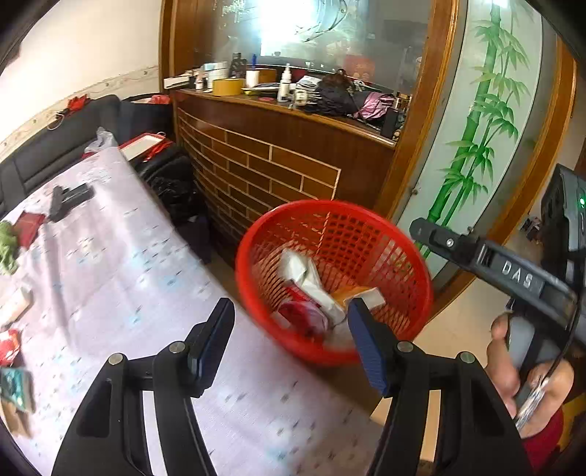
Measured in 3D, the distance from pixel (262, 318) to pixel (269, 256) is 11.4cm.
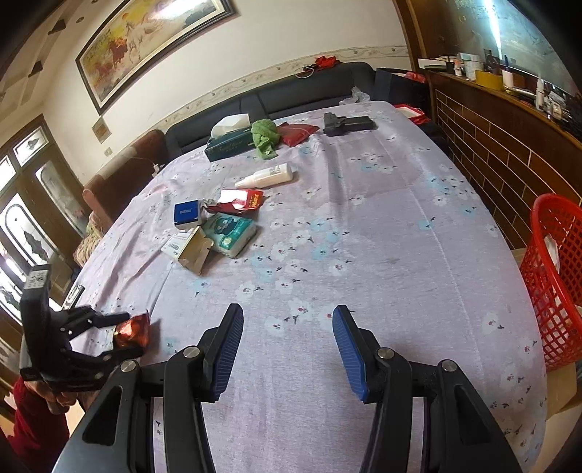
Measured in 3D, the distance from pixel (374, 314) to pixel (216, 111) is 180.3cm.
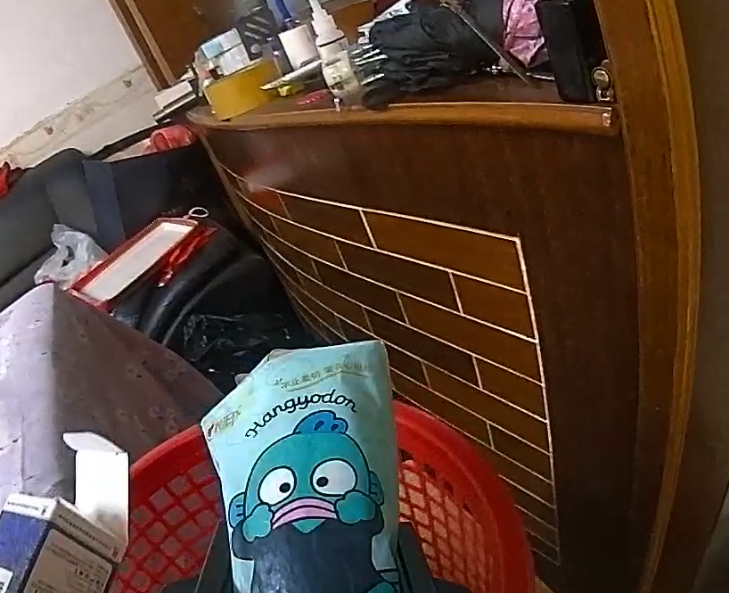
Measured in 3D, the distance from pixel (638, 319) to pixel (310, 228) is 46.2cm.
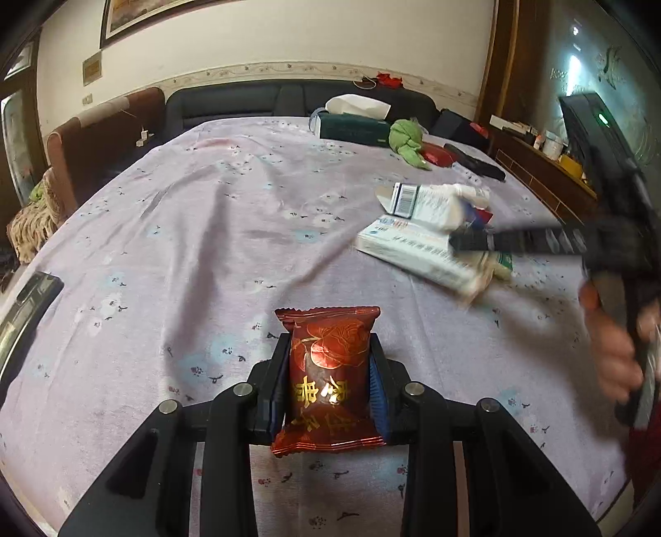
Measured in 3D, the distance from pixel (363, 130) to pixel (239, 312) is 43.4cm.
